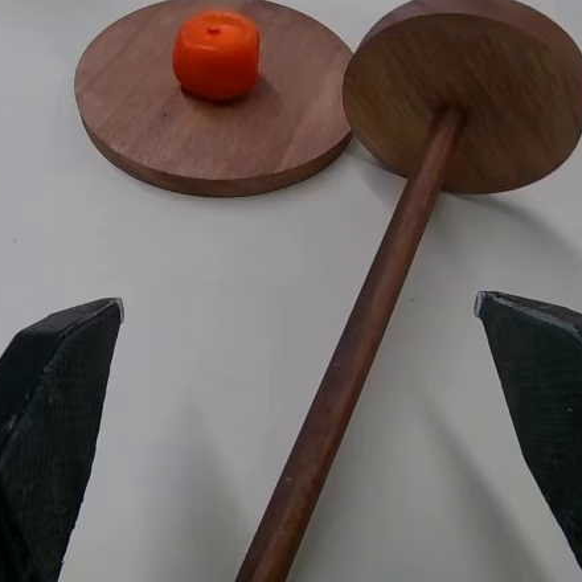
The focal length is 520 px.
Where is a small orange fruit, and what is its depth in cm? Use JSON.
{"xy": [216, 52], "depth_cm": 22.1}
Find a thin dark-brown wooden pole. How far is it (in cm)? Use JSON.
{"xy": [269, 561], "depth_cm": 11.0}
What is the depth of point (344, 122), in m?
0.241
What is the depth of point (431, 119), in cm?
19.9
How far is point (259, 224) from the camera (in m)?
0.219
